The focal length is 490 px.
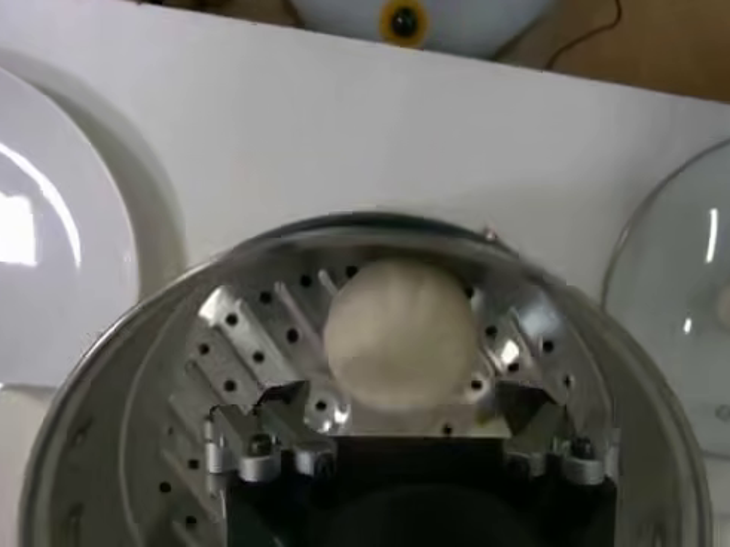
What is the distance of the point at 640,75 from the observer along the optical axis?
1.04 meters

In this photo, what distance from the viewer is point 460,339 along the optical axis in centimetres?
22.7

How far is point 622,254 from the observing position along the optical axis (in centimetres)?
40.2

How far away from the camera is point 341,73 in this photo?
38.6cm

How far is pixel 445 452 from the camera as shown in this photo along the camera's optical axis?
0.16 metres

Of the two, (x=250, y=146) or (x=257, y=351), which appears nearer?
(x=257, y=351)

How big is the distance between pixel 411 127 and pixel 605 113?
15.7 centimetres

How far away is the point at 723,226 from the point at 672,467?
27.1 centimetres

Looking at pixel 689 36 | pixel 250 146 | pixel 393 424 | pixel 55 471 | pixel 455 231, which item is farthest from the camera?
pixel 689 36

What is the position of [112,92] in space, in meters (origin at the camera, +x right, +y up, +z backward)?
(-0.196, 0.140, -0.389)

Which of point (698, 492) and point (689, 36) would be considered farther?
point (689, 36)

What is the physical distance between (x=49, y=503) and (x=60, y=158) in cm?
27.0

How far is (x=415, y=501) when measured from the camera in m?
0.13

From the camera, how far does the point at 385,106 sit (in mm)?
389

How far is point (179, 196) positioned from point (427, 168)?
0.659ft

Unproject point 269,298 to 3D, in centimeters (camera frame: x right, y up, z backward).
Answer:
(-5.0, -1.3, -26.3)

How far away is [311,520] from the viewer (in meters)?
0.13

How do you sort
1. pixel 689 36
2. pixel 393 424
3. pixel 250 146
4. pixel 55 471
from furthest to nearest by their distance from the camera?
pixel 689 36
pixel 250 146
pixel 393 424
pixel 55 471

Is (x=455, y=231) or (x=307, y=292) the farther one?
(x=307, y=292)

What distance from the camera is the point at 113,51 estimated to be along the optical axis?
1.262 feet

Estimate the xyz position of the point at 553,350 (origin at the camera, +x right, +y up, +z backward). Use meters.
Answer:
(0.102, -0.041, -0.263)

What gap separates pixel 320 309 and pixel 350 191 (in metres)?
0.16

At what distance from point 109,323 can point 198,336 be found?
0.592 feet
